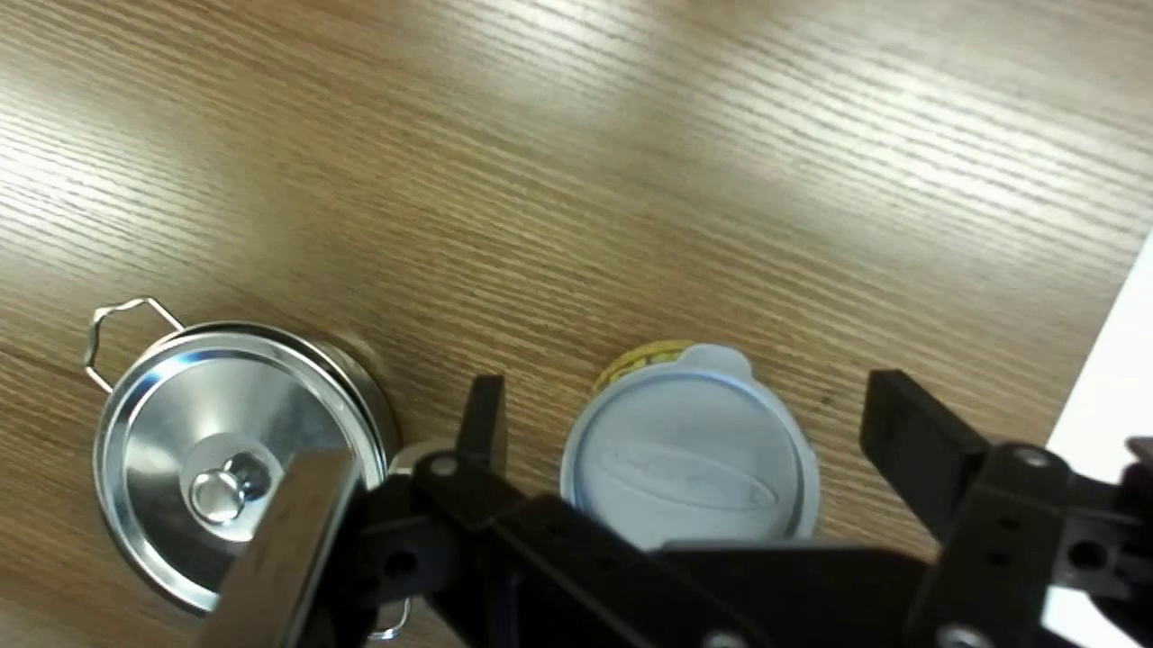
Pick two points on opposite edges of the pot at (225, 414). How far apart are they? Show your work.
Physical span ≈ 9.0 cm
Edges: (98, 501), (312, 340)
Span in pixels = √((312 - 98)² + (501 - 340)²) = 268 px
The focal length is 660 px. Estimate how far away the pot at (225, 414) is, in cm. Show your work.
Distance from the camera = focal length × physical span / span in pixels = 660 × 9.0 / 268 = 22.2 cm
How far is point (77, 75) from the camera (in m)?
0.25
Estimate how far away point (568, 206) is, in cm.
23.7
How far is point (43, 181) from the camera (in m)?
0.26
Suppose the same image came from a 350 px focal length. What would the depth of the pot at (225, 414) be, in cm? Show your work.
Distance from the camera = focal length × physical span / span in pixels = 350 × 9.0 / 268 = 11.8 cm
